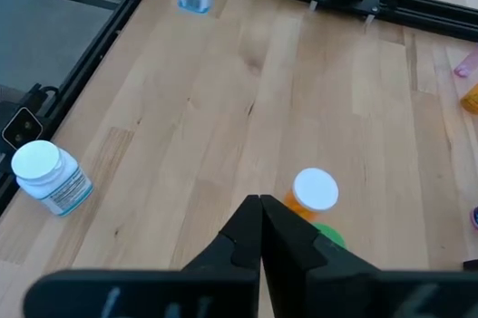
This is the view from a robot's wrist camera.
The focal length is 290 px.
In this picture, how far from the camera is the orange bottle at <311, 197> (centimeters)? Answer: 27.9 centimeters
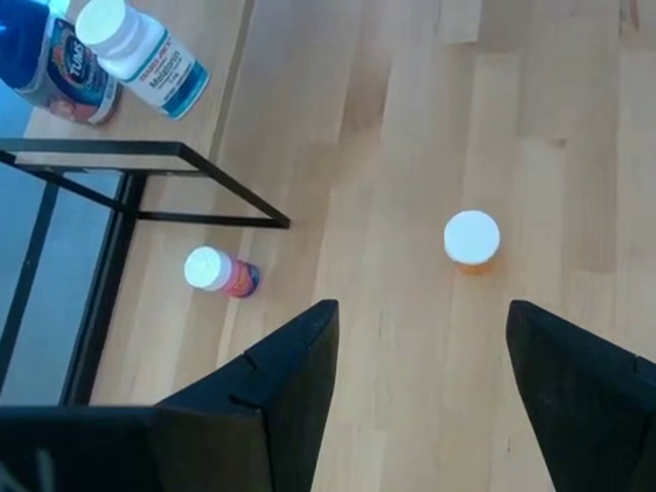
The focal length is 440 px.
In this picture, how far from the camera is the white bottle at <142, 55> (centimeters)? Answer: 29.8 centimeters
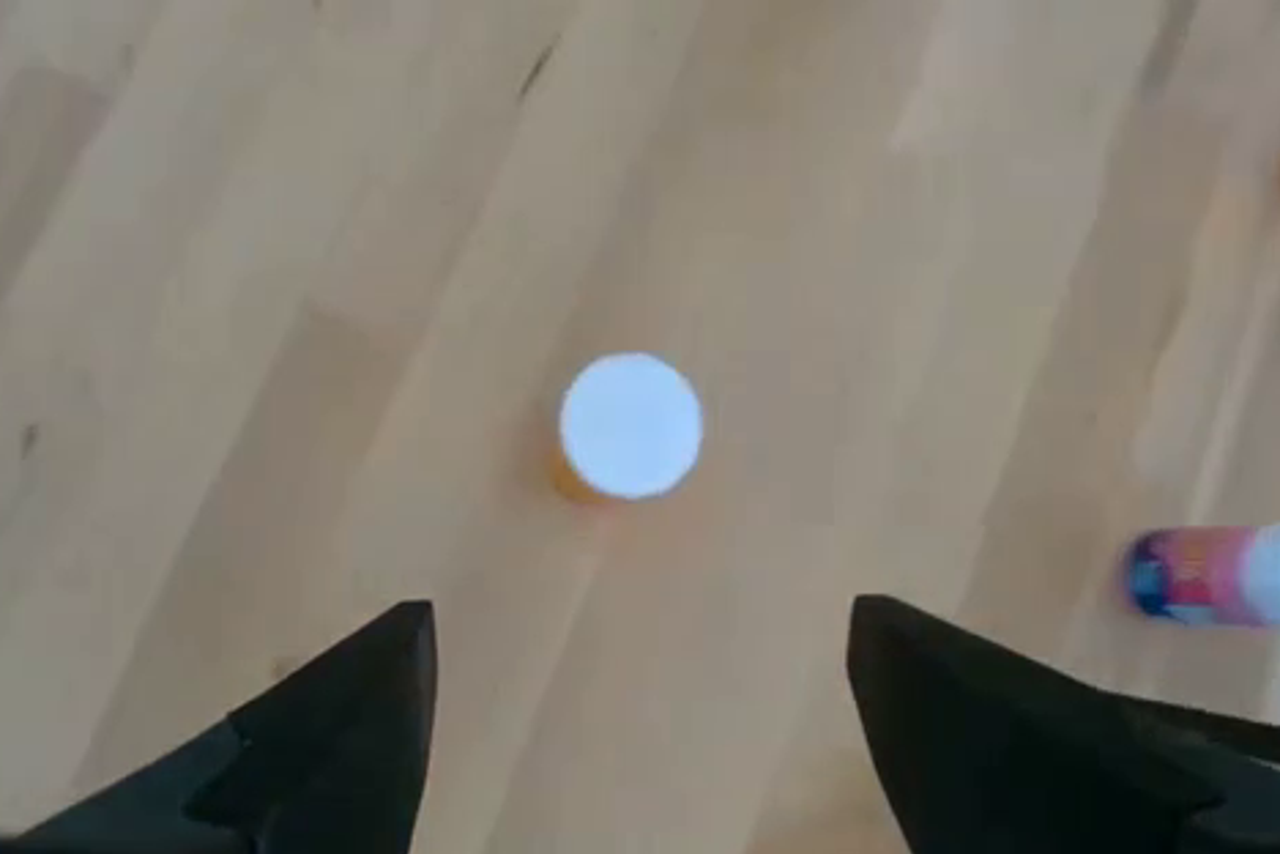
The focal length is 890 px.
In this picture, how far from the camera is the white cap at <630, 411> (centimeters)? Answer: 26.8 centimeters
